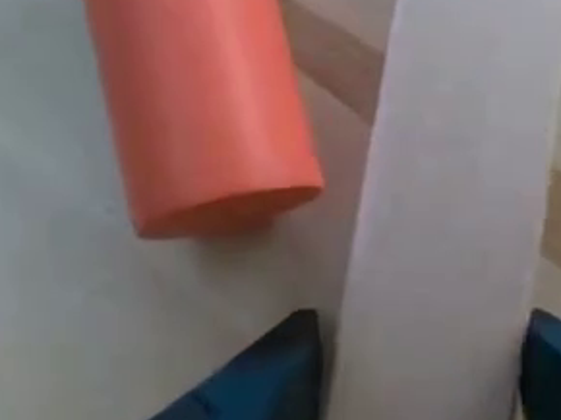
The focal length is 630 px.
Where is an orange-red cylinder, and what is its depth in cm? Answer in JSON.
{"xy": [221, 169], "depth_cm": 8.9}
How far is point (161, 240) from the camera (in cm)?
11.4
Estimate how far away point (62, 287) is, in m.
0.11
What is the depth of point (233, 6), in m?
0.09
